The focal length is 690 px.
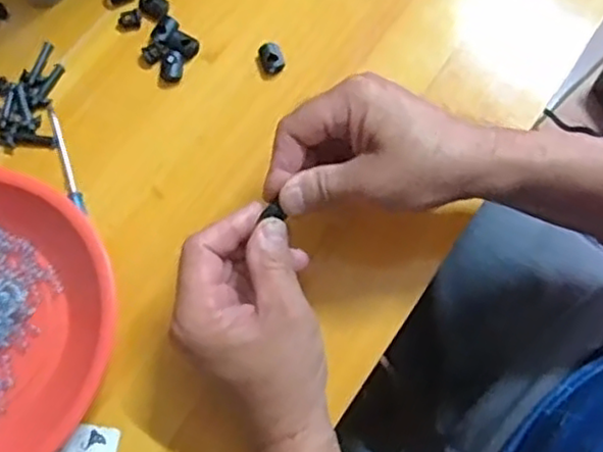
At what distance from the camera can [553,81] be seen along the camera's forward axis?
49.9cm

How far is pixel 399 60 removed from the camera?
49.5 cm

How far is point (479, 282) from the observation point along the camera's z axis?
500 mm

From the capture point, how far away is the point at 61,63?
0.49 meters

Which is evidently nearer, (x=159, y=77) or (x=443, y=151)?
(x=443, y=151)

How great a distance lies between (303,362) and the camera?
1.204ft

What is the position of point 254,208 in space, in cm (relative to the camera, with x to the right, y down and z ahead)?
(-2.6, -1.1, 39.6)

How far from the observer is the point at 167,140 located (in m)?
0.47

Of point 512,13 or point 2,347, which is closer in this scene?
point 2,347

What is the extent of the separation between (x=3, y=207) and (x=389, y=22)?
289 mm

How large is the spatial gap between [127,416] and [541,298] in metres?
0.29

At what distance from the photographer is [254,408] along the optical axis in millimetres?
375

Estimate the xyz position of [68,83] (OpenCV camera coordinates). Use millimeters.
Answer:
(-160, -100, 486)

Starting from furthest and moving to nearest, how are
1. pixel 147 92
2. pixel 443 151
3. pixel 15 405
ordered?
1. pixel 147 92
2. pixel 15 405
3. pixel 443 151

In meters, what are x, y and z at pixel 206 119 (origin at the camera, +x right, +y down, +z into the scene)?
(-0.064, -0.074, 0.478)

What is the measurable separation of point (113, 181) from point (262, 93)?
0.12 meters

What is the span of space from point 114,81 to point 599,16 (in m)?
0.36

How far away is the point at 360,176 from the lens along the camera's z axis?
37.0 centimetres

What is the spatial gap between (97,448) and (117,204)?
0.15 meters

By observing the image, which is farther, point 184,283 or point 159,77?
point 159,77

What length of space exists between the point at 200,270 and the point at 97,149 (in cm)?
14.6

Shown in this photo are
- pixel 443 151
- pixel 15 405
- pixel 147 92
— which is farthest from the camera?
pixel 147 92

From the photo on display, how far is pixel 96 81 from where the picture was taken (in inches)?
19.10
